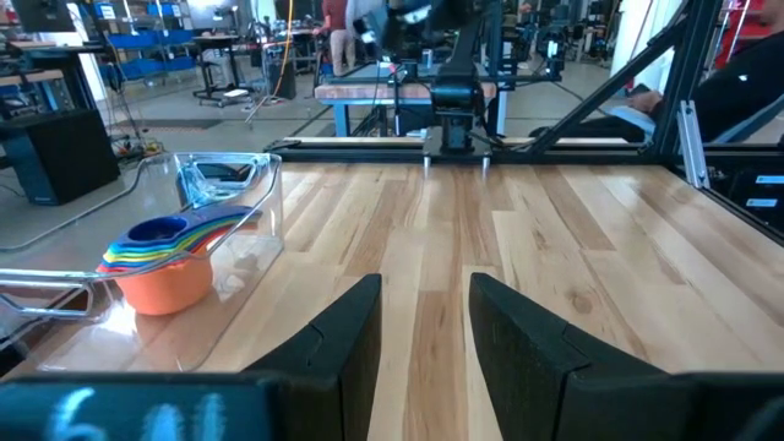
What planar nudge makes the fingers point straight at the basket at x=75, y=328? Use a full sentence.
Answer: Lining the jaws up with the basket at x=75, y=328 requires a translation of 11.9 in left and 6.2 in down.
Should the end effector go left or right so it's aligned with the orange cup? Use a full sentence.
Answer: The lateral correction needed for the orange cup is to the left.
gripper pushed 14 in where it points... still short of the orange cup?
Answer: No.
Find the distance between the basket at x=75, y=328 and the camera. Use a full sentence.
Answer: In this image, the depth of the basket at x=75, y=328 is roughly 14.1 in.
